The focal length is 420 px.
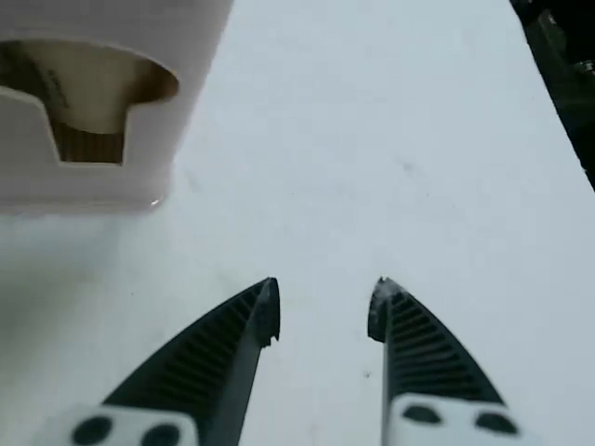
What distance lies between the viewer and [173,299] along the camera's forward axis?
0.212 meters

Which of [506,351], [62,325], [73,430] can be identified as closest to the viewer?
[73,430]

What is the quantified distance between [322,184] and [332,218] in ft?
0.077

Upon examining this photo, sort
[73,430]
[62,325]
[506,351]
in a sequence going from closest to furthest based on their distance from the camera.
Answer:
[73,430] → [62,325] → [506,351]

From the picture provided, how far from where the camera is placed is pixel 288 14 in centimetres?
30.0

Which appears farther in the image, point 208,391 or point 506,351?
point 506,351

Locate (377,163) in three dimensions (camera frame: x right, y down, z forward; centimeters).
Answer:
(5.0, -4.2, 29.3)

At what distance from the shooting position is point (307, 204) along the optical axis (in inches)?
10.21

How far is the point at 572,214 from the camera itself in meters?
0.361

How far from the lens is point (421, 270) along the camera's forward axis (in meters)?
0.279

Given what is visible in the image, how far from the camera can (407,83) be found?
32.9 cm

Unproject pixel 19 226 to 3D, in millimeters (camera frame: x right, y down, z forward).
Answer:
(-133, 1, 194)

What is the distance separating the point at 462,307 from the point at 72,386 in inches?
9.10

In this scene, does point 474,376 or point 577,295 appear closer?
point 474,376

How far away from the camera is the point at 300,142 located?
0.889 feet

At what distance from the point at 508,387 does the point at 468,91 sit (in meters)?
0.234

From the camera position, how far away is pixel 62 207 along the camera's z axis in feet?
0.668

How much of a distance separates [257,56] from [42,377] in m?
0.218

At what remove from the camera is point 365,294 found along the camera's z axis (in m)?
0.258

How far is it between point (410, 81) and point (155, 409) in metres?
0.311

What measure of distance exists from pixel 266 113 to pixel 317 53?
7.0cm

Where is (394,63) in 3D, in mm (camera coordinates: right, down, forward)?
(69, -125, 329)

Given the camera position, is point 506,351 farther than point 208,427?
Yes
